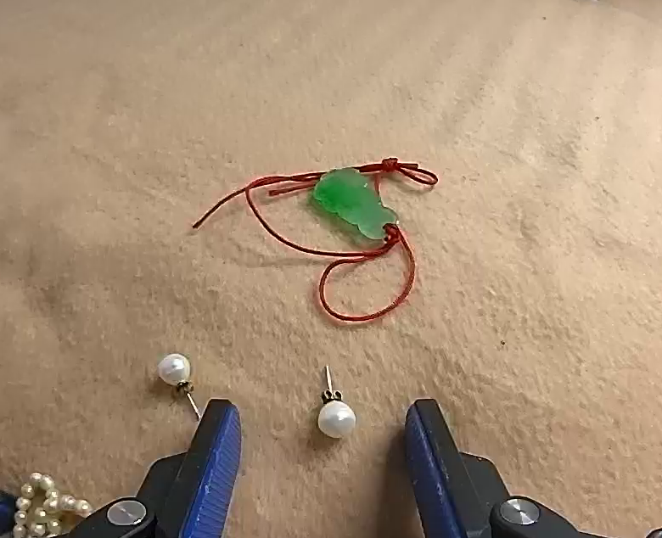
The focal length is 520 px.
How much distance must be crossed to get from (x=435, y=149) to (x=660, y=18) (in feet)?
0.657

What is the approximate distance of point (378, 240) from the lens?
15.5 centimetres

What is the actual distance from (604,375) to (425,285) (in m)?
0.057

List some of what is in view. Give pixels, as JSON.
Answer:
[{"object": "red cord", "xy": [412, 266]}]

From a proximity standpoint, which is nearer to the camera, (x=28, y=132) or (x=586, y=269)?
(x=586, y=269)

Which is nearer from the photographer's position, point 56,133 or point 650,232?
point 650,232

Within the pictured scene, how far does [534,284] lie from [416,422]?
59 millimetres

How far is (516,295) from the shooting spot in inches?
5.55

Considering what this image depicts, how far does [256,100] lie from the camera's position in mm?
199

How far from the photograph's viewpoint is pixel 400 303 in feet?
0.468

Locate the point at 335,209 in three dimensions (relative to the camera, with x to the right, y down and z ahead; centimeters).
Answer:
(0.1, -1.9, 16.2)

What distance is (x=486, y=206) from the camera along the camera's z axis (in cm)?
16.0

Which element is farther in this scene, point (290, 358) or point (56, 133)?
point (56, 133)

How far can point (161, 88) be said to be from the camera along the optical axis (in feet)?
0.691

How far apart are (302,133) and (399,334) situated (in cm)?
8.7

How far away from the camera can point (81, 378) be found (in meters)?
0.138

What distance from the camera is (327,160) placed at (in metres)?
0.176

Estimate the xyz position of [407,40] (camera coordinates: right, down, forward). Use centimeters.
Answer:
(3.5, -10.3, 21.8)
